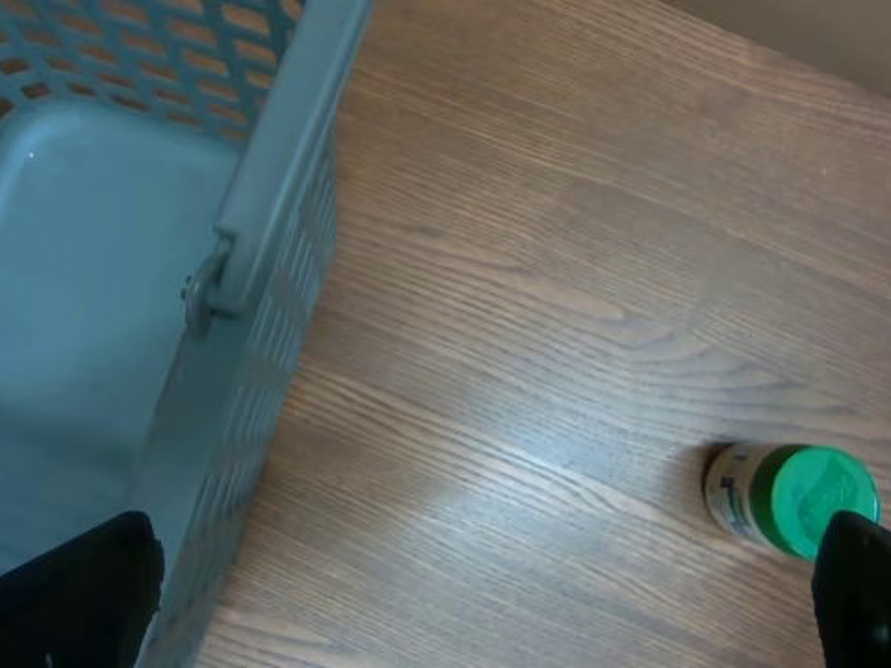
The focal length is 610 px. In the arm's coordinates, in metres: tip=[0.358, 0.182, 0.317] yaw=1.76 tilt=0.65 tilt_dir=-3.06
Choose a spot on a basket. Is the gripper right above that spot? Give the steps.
Basket: pixel (97, 140)
Where the gripper would land: (414, 471)
Gap right in the picture ~ -0.230 m
Gap up in the picture ~ 0.226 m
Picture right, in the arm's axes = (cos(yaw), sin(yaw)) = (cos(1.76), sin(1.76)) = (-0.188, 0.982)
Picture up, in the arm's axes = (-sin(yaw), cos(yaw)) = (-0.982, -0.188)
Move = gap right * picture right + gap up * picture up = -0.230 * (-0.188, 0.982) + 0.226 * (-0.982, -0.188) = (-0.179, -0.268) m
Goal = tip + move = (0.358, 0.182) + (-0.179, -0.268) = (0.179, -0.086) m
Distance to move = sqrt((-0.179)**2 + (-0.268)**2) = 0.322 m
Lined up (within 0.02 m)? 0.322 >= 0.02, so no
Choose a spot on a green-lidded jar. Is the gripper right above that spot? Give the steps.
Green-lidded jar: pixel (778, 485)
Where the gripper would land: (414, 471)
Gap right in the picture ~ 0.174 m
Gap up in the picture ~ -0.001 m
Picture right, in the arm's axes = (cos(yaw), sin(yaw)) = (cos(1.76), sin(1.76)) = (-0.188, 0.982)
Picture up, in the arm's axes = (-sin(yaw), cos(yaw)) = (-0.982, -0.188)
Move = gap right * picture right + gap up * picture up = 0.174 * (-0.188, 0.982) + (-0.001) * (-0.982, -0.188) = (-0.032, 0.171) m
Goal = tip + move = (0.358, 0.182) + (-0.032, 0.171) = (0.326, 0.353) m
Distance to move = sqrt((-0.032)**2 + 0.171**2) = 0.174 m
Lined up (within 0.02 m)? 0.174 >= 0.02, so no
